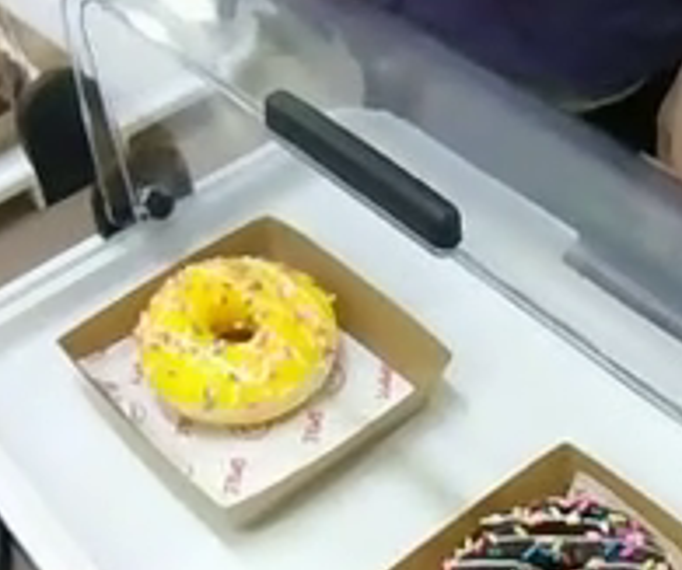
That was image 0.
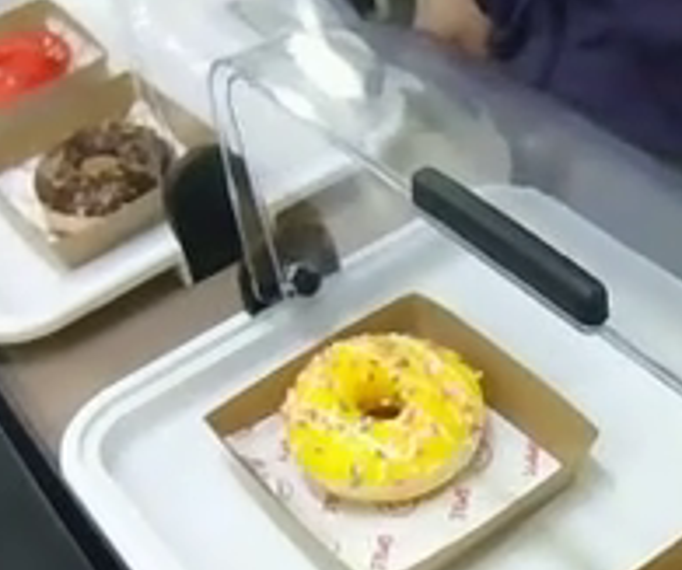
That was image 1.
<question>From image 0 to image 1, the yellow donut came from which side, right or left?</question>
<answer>Left</answer>
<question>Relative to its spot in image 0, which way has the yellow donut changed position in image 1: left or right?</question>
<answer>Right</answer>
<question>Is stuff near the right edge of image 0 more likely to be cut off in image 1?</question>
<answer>Yes</answer>
